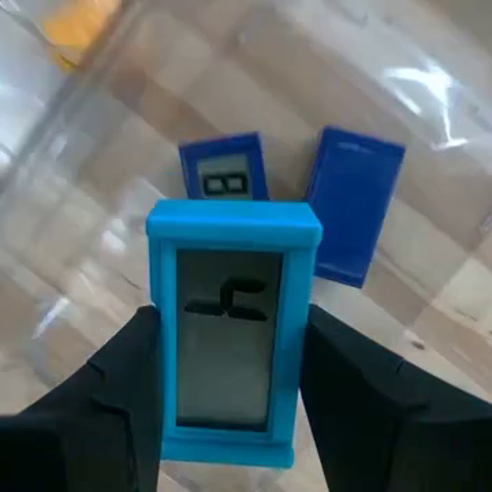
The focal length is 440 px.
If you set aside whichever of the blue timer near (231, 248) and the blue-framed little display near (222, 161) is farther from the camera, is the blue timer near (231, 248) what remains? Format: JSON Answer: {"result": "yes"}
If you crop this photo from the bottom edge upward, is the blue-framed little display near (222, 161) the last of the two to be cut away, compared with the blue timer near (231, 248)? Format: JSON Answer: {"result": "yes"}
From the viewpoint of someone looking back toward the camera, is the blue clip near (358, 161) left of the blue timer near (231, 248)? Format: JSON Answer: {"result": "yes"}
If you traced a finger across the picture starting from its right side, would it hit the blue-framed little display near (222, 161) after the blue clip near (358, 161)? Format: JSON Answer: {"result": "yes"}
If the two objects were slid sideways until they lined up along the camera's line of sight, which would block the other from view, the blue clip near (358, 161) or the blue timer near (231, 248)? Format: JSON Answer: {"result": "the blue timer"}
